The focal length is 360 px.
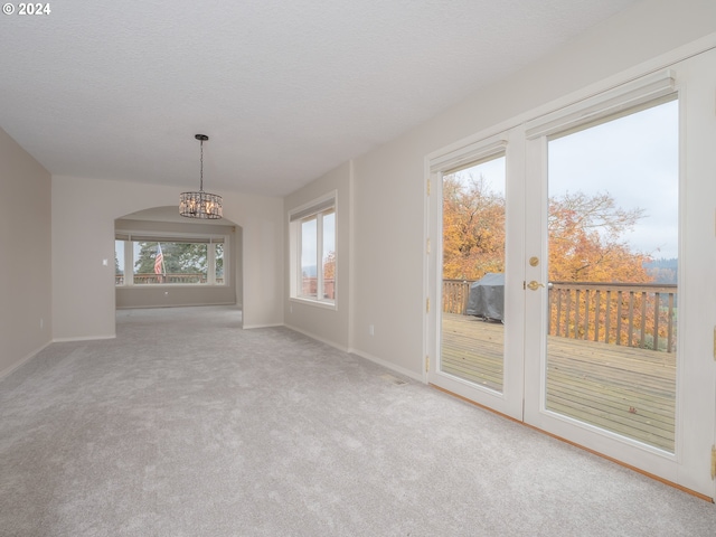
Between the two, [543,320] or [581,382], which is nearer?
[543,320]

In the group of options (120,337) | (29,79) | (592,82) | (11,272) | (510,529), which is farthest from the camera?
(120,337)

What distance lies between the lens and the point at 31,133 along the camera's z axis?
3660mm

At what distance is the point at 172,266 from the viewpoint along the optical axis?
406 inches

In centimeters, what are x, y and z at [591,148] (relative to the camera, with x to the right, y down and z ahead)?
(143, -74, 220)

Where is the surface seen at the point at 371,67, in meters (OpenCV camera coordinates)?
(0.10, -1.39, 2.49)

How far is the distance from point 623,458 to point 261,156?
433 cm

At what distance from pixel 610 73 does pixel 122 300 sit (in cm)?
1081

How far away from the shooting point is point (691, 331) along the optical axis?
1.69m

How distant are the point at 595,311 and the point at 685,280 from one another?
72 cm

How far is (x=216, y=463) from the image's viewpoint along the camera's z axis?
193cm

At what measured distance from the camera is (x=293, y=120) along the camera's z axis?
3373mm

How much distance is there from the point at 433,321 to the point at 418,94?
194 cm

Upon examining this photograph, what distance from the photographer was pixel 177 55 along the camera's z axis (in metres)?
2.32

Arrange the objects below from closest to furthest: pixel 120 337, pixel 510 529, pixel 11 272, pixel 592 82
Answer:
1. pixel 510 529
2. pixel 592 82
3. pixel 11 272
4. pixel 120 337

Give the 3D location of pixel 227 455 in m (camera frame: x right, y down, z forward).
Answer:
(-0.73, 1.05, 2.02)

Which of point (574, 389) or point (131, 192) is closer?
point (574, 389)

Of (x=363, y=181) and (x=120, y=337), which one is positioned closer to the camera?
(x=363, y=181)

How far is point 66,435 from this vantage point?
2256 millimetres

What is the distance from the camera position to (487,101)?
2.75 m

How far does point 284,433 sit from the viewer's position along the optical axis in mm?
2299

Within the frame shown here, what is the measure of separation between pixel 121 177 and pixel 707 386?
664 cm

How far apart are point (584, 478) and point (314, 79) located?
2964 millimetres
